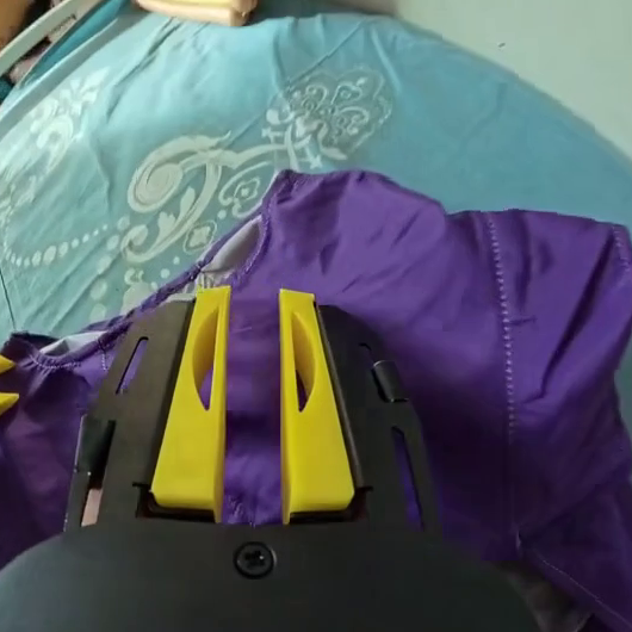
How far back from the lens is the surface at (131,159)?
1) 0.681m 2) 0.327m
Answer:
2)
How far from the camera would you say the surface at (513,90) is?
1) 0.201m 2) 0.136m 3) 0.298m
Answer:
3)
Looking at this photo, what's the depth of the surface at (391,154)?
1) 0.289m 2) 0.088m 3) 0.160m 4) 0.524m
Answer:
1)
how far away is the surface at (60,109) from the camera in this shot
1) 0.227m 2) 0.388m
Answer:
2)
